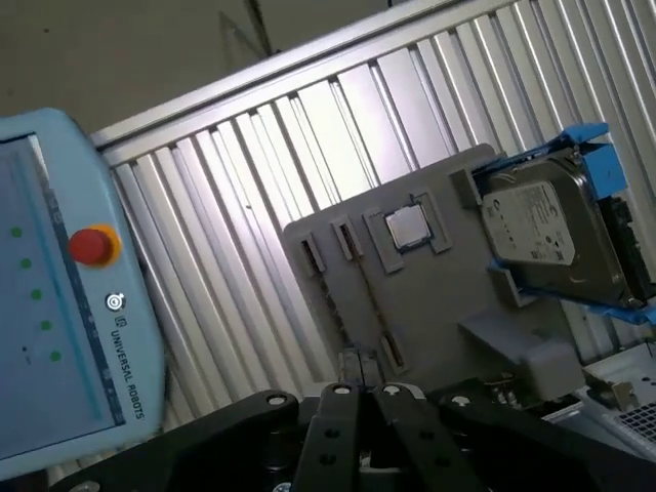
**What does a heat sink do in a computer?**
It draws heat away from parts.

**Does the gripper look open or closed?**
The gripper looks closed or nearly closed, with its fingertips close together.

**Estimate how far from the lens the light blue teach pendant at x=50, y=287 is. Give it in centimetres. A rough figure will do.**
34 cm

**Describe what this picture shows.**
A robot's gripper is above a ribbed metal table with a grey fixture holding a square chip, a hard drive in a blue frame beside it, and a light blue Universal Robots pendant on the left.

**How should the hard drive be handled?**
Hold it by the edges and avoid dropping it.

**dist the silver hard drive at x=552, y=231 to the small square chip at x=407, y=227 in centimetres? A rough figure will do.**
12 cm

